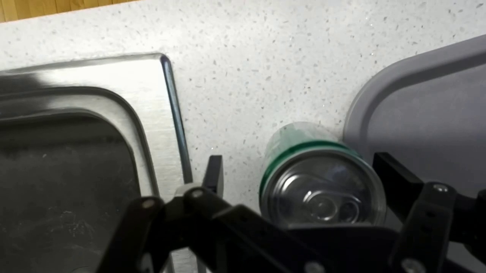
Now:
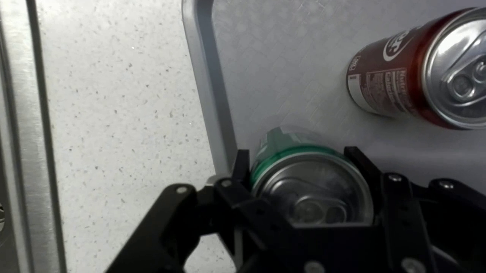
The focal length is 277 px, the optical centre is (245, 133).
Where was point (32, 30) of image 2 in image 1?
[184, 166]
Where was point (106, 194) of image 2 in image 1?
out of view
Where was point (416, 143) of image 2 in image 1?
out of view
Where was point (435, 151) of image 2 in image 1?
out of view
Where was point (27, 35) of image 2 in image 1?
[179, 172]
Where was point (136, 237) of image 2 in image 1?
on the gripper
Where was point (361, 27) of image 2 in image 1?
out of view
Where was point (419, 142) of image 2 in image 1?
out of view
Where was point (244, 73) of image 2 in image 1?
hidden
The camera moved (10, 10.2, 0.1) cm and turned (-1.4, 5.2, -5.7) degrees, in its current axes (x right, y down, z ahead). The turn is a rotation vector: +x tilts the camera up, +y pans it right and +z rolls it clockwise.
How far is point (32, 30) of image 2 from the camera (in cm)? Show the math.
Match in image 1: (184, 166)
Lens distortion: small
With the camera's turn undone = (184, 166) rotated by (1.4, -5.2, 5.7) degrees = (155, 152)
Parallax in x = 155 - 32 = 123 px
Pixels from centre = 155 - 245 = -90 px
Depth = (focal length * move right - pixels from centre * move ahead) / parallax = (277 * 10 - (-90) * 0.1) / 123 = (2770 - (-9)) / 123 = 2779 / 123 = 22.6 cm
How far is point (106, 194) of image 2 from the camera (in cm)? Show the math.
Match in image 1: out of view, so can't triangulate
Depth by eye: about 24.9 cm
